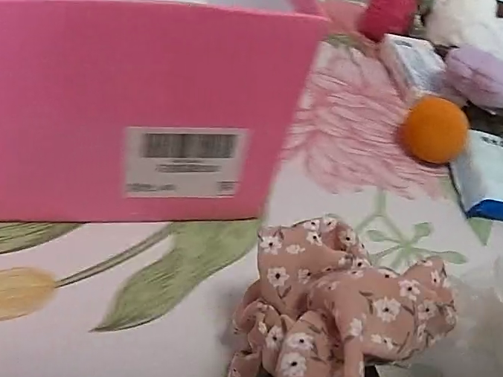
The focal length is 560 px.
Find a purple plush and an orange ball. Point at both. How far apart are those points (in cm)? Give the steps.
Purple plush: at (484, 78), depth ~ 33.7 cm
Orange ball: at (435, 129), depth ~ 32.7 cm
Difference in the image plane ~ 5.2 cm
Depth difference = 33.7 - 32.7 = 1.0 cm
Distance = sqrt(difference in the image plane**2 + depth difference**2) = sqrt(5.2**2 + 1.0**2) = 5.3 cm
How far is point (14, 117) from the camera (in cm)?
18.5
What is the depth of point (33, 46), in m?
0.17
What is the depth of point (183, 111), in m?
0.20
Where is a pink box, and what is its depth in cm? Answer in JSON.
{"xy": [71, 35], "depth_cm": 16.6}
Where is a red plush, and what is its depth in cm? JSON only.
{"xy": [393, 1], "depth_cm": 41.7}
